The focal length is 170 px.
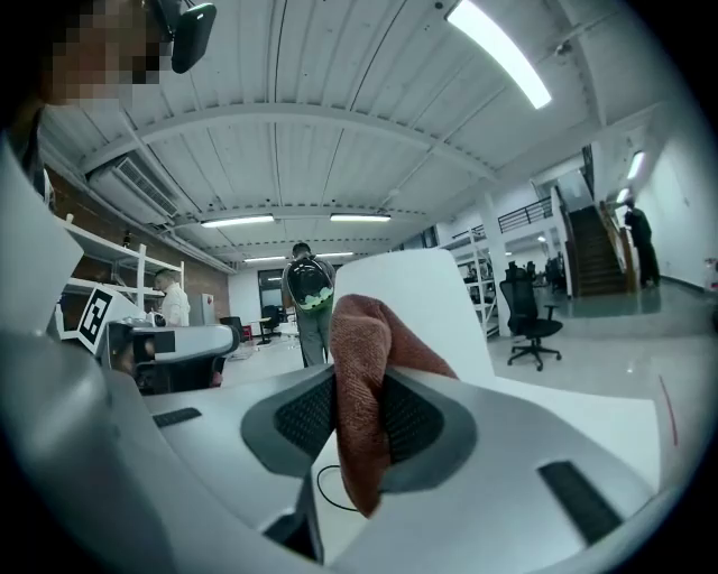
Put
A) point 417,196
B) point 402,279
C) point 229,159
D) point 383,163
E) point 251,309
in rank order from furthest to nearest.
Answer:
point 251,309 → point 417,196 → point 383,163 → point 229,159 → point 402,279

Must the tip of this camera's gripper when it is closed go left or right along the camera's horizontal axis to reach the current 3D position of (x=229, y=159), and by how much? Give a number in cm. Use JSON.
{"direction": "left", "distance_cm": 165.2}

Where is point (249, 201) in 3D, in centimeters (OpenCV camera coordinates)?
(-194.7, -142.9, 251.2)

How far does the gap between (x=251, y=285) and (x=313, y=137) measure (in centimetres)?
450.2

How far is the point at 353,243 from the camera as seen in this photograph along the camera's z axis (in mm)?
5087

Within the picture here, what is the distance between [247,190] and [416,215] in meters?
3.62

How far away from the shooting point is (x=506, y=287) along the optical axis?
5.758 ft

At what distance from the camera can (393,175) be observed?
8.077 ft

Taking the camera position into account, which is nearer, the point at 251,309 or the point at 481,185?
the point at 481,185

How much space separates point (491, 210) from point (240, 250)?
596.9 centimetres

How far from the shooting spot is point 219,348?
0.12 meters

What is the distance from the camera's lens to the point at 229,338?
130mm

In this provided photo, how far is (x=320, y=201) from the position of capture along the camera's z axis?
117.33 inches

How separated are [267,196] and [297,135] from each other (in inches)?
53.93

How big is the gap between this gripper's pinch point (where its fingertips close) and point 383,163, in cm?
274.7

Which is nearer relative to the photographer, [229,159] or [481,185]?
[229,159]

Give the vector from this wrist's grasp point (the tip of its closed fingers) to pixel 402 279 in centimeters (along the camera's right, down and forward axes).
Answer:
(4.4, -5.5, 4.1)

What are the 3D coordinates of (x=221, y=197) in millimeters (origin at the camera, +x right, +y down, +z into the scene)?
(-2316, -1412, 2192)

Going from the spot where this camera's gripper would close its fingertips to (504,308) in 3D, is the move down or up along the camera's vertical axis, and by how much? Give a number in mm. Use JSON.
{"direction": "down", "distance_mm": 402}

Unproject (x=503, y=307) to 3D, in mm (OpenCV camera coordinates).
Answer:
(2441, 438, 2377)

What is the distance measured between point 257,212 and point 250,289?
9.251 feet

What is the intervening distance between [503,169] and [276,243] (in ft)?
17.96

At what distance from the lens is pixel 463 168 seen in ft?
7.38

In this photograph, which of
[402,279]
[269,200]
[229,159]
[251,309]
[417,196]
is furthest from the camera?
[251,309]

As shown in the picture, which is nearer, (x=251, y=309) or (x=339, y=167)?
(x=339, y=167)

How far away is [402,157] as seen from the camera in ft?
6.75

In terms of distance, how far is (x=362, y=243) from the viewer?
5132mm
